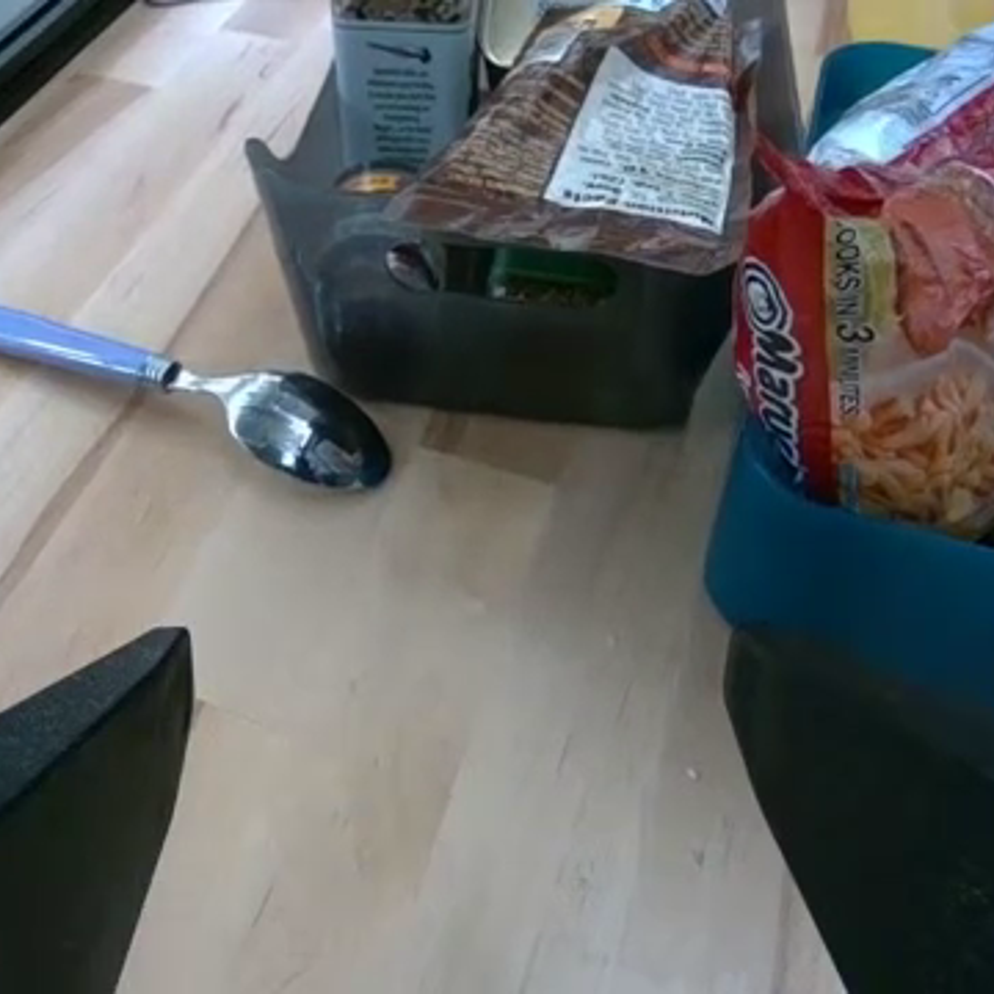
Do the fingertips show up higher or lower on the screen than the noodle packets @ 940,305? Lower
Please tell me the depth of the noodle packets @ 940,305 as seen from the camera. 15.4 centimeters
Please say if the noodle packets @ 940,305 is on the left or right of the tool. Right
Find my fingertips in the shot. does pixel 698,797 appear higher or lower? Lower
